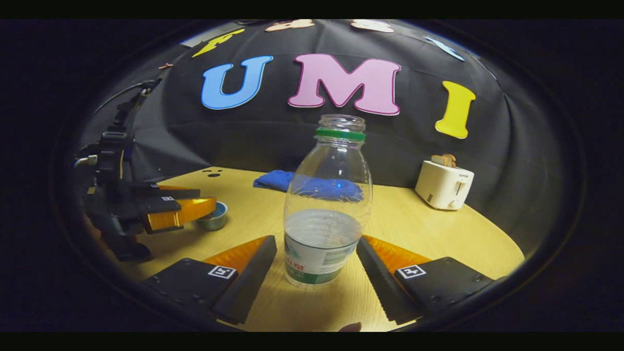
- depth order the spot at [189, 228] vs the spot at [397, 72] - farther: spot at [397, 72]
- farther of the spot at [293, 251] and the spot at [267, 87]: spot at [267, 87]
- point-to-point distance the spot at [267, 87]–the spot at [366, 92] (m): 0.403
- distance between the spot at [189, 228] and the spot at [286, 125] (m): 0.549
